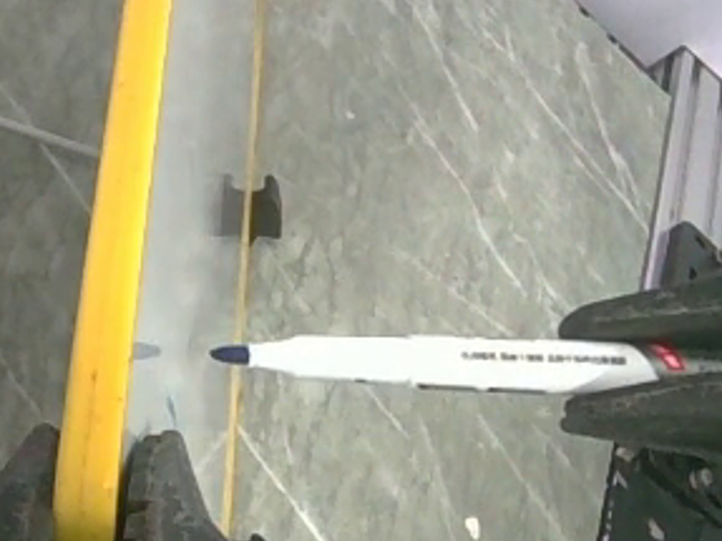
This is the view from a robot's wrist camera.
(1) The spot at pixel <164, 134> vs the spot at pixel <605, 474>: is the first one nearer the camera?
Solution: yes
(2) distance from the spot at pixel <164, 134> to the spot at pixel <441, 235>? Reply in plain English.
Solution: Estimated: 0.45 m.
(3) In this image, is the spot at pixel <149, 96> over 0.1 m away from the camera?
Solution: yes
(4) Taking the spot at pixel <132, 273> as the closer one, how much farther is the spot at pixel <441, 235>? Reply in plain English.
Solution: 0.46 m, approximately.
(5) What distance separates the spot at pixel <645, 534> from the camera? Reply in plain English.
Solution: It's roughly 0.57 m from the lens.
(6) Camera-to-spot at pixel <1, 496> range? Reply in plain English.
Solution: About 0.11 m.
